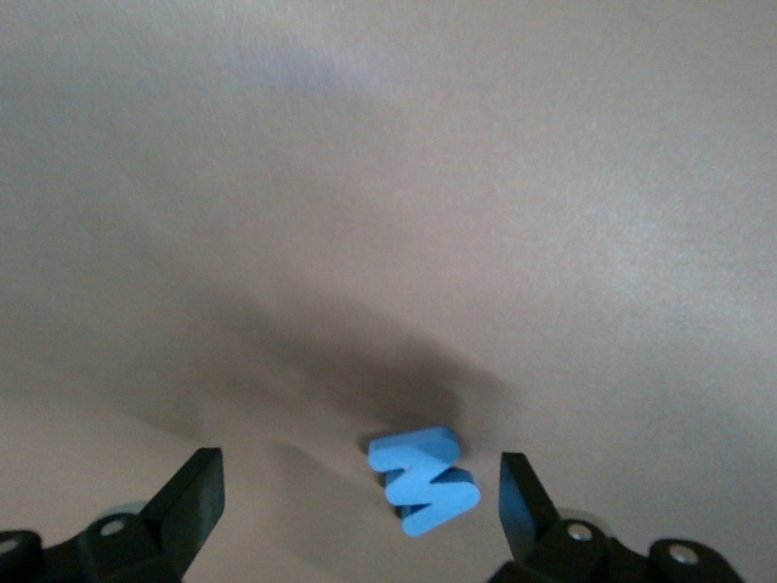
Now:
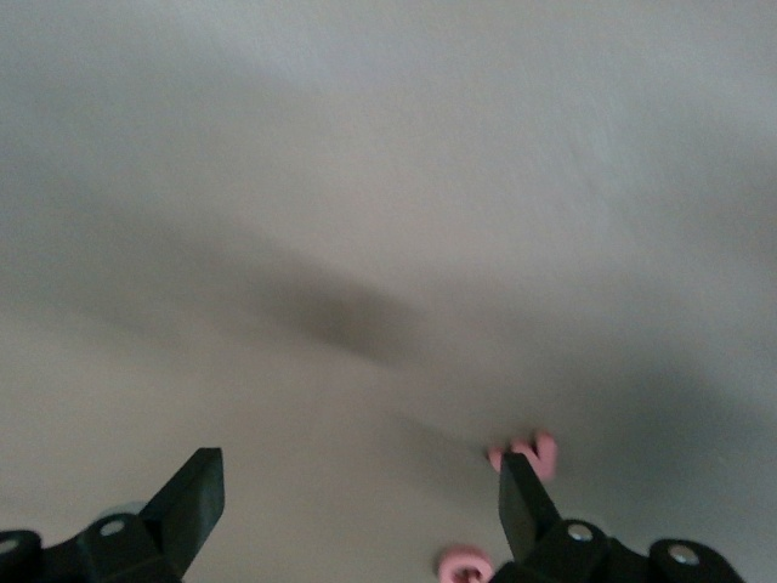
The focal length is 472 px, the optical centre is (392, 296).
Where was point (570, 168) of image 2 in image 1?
[581, 308]
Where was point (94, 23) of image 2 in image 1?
out of view
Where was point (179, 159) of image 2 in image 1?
[52, 248]
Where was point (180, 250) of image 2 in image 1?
[48, 365]
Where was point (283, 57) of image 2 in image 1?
[200, 130]
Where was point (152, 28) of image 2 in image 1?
[22, 74]
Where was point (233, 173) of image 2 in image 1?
[125, 273]
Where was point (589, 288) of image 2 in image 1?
[595, 462]
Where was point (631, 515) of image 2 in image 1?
out of view
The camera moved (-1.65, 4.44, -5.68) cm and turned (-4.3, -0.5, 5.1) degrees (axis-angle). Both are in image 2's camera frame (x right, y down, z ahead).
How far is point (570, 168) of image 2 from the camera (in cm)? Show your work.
Match in image 1: (581, 308)
Lens distortion: small
Corrected for the turn = (581, 308) rotated by (4.3, 0.5, -5.1) degrees = (585, 255)
Parallax in y = 255 - 168 = 87 px
Pixels from centre = 255 - 296 = -41 px
Depth = (focal length * move down - pixels from centre * move ahead) / parallax = (472 * 4.44 - (-41) * (-5.68)) / 87 = (2095.68 - 232.88) / 87 = 1862.8 / 87 = 21.4 cm
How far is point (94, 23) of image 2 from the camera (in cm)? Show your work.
Match in image 1: out of view, so can't triangulate
Depth by eye ≈ 19.4 cm
